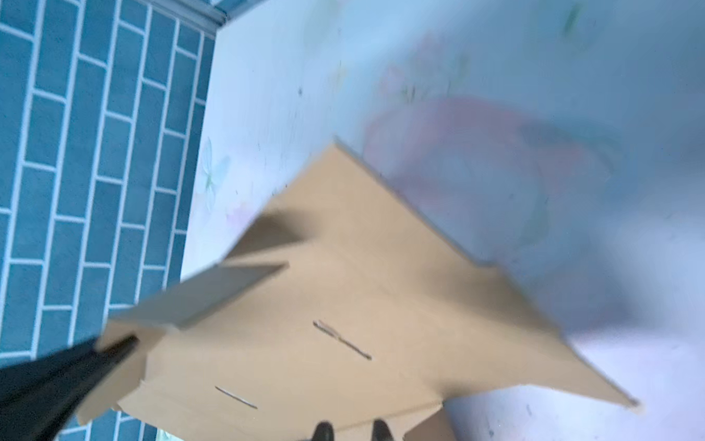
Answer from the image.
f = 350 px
**So how far is the surface at (241,429) from the surface at (573,33)? Measure in centimetres.**
35.4

**From the camera, how far is the surface at (241,429)? Measure in centimetres.**
29.6

**Say how much deeper the surface at (13,358) sits than the surface at (573,33). Measure in centimetres.**
27.1

**What depth does the camera see the surface at (123,421) at? Measure in centimetres.**
58.1

**Does the surface at (594,186) lie farther from the camera than the surface at (85,38)? Answer yes or no.**
No

**Camera distance of the surface at (241,71)? Measure in centimetres.**
49.4

